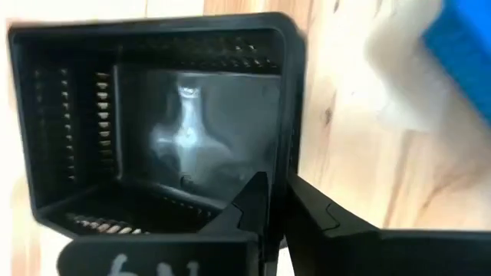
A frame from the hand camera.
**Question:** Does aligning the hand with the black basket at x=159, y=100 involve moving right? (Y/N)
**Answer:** N

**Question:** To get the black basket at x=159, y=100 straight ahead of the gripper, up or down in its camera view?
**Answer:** up

